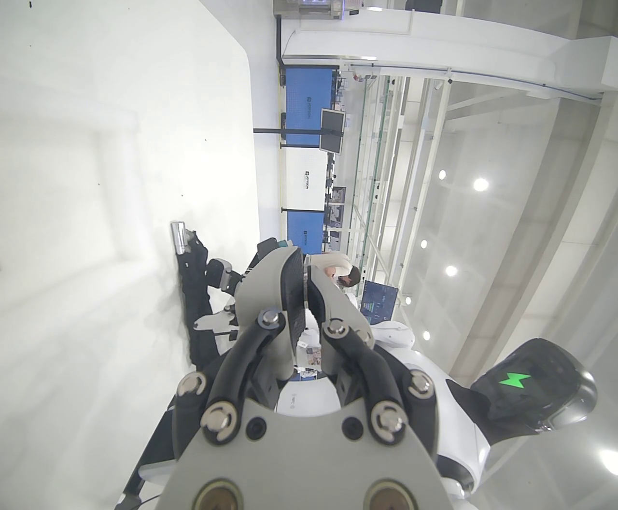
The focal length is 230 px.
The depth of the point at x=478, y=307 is three hundred sixty-nine centimetres.
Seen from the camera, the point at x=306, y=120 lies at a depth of four hundred twenty-six centimetres.
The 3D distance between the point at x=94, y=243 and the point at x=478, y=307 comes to four hundred seventy-two centimetres.
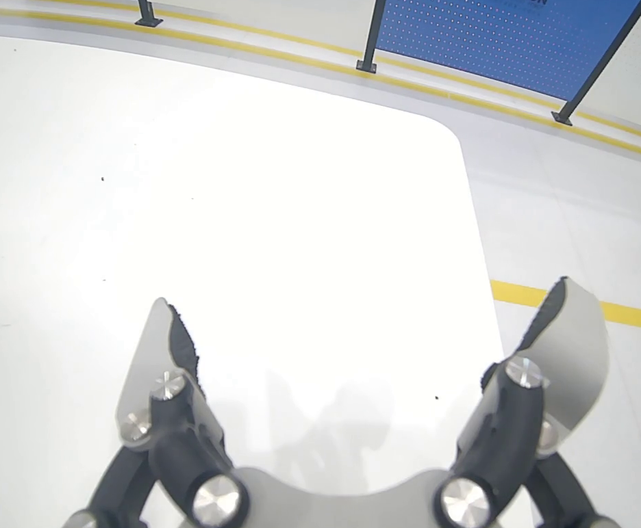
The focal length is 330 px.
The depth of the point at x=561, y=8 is one hundred sixty-three centimetres.
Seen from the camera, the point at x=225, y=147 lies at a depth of thirty-four centimetres.
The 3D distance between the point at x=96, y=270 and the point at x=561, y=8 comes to two hundred forty-four centimetres.
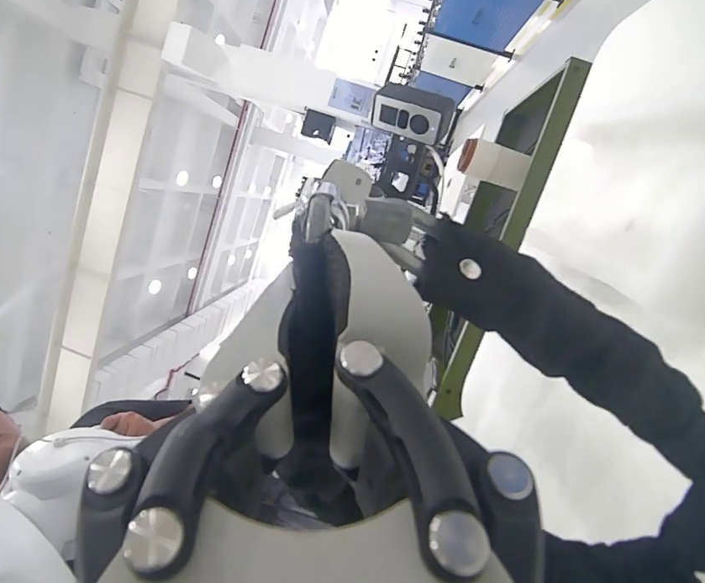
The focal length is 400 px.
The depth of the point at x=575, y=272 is forty-seven centimetres.
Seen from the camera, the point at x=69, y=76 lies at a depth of three hundred thirty-nine centimetres.
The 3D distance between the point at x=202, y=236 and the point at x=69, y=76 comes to three hundred centimetres.
